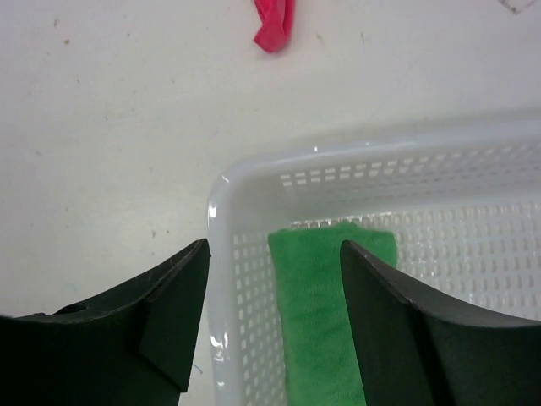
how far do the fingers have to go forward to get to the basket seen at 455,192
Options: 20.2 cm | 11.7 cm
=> 11.7 cm
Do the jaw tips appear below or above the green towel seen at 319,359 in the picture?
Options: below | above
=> above
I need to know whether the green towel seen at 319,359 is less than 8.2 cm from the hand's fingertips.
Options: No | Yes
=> No
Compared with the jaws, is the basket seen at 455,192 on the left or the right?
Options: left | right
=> right
